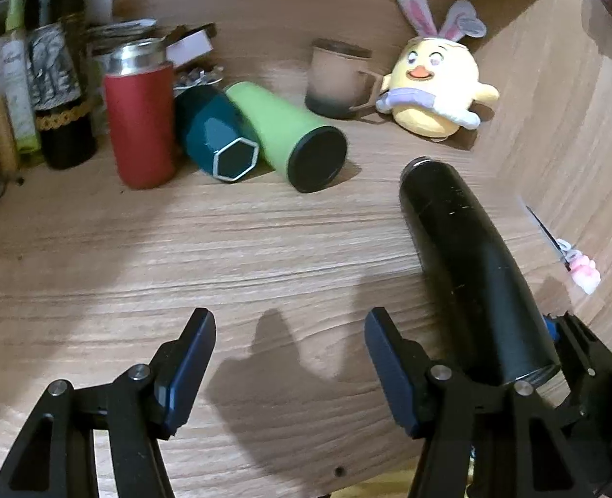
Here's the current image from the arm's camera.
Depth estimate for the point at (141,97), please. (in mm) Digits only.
177
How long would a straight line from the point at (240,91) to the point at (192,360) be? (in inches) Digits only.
12.0
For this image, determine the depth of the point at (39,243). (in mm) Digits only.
168
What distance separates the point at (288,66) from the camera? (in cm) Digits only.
42.0
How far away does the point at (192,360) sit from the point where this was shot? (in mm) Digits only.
81
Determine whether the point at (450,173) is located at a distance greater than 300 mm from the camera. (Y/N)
N
